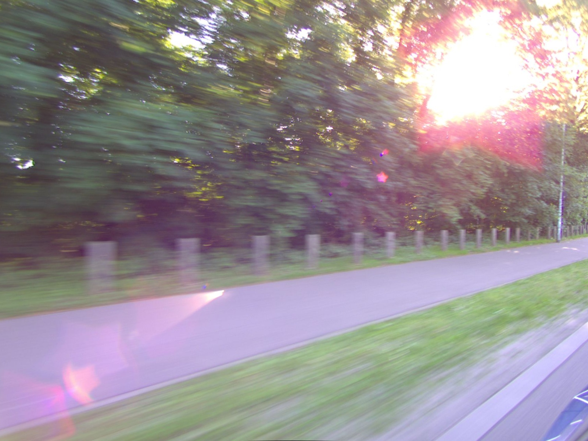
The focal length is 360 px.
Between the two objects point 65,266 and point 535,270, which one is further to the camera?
point 535,270

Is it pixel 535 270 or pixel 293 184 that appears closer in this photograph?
pixel 293 184

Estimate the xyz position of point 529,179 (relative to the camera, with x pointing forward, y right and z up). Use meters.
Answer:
(17.68, 11.41, 1.93)

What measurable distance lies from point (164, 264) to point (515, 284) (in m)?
7.40

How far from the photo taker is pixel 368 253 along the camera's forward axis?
11734mm

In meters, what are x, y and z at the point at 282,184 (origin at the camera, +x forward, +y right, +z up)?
(8.59, -0.29, 0.82)

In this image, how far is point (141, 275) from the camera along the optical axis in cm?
716

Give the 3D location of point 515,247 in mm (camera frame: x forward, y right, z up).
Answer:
(16134, 9767, -1151)

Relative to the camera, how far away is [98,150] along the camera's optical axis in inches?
239

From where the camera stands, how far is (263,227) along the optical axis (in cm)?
1037

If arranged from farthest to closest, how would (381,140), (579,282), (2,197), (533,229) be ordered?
(533,229) → (381,140) → (579,282) → (2,197)

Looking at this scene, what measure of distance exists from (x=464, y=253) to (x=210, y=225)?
958cm

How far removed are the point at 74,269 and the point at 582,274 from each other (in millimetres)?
11712

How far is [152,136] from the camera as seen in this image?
5.77m

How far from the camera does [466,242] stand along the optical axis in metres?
16.5

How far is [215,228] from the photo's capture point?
921cm

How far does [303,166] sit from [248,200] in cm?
169

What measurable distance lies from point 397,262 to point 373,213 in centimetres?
358

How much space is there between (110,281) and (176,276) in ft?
3.90

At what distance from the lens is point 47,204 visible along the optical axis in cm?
625

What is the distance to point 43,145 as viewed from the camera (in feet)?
23.2

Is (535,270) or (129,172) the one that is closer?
(129,172)

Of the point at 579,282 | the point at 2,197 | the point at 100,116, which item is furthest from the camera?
the point at 579,282
